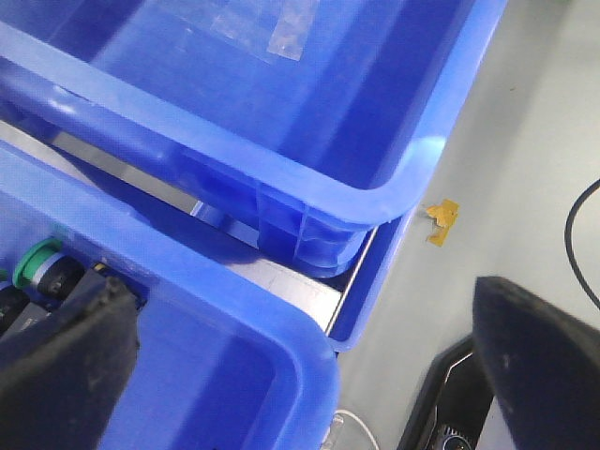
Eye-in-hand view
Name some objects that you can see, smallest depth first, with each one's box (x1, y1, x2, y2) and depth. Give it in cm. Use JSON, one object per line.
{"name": "black plastic part", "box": [0, 271, 139, 450], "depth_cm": 7.3}
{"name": "black plastic part", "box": [473, 278, 600, 450], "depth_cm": 8.1}
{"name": "black plastic part", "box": [0, 285, 30, 337], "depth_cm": 29.6}
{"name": "black plastic part", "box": [37, 256, 85, 301], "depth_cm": 30.1}
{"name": "blue plastic bin", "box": [0, 142, 338, 450], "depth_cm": 32.2}
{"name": "blue plastic bin", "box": [0, 0, 505, 277], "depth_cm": 40.5}
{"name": "yellow plastic piece", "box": [426, 199, 459, 247], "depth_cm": 130.0}

